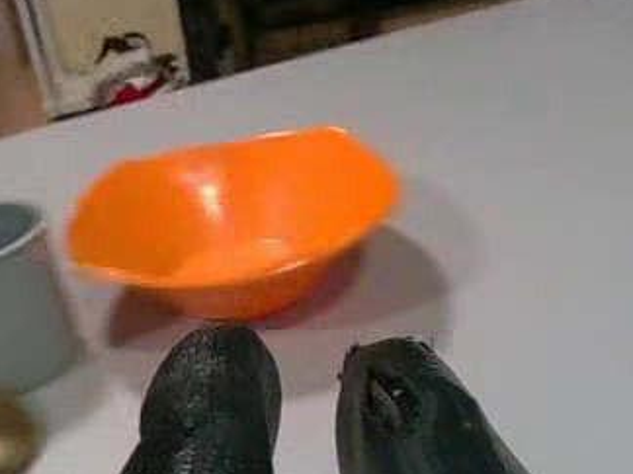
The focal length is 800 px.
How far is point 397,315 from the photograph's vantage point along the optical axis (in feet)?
1.311

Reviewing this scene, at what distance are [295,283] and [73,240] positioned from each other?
0.377 feet

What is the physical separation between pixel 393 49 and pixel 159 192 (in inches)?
18.43

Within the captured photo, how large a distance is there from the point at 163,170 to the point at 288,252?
9.2cm

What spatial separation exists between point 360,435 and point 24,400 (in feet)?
1.062

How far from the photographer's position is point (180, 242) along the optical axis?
458 mm

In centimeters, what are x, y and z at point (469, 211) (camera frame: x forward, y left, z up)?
(48.8, -9.0, 1.4)

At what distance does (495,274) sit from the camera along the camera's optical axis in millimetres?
425

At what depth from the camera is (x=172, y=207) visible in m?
0.467

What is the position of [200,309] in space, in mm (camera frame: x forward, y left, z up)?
(383, 57, -36)

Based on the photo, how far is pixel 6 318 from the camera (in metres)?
0.340

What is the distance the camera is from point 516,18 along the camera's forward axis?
0.917 meters

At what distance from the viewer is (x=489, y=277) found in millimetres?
422

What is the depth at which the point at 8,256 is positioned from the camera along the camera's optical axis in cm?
33.2

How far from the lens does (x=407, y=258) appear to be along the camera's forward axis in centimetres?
44.7

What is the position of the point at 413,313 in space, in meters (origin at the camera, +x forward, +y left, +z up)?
(0.400, -0.047, -0.039)
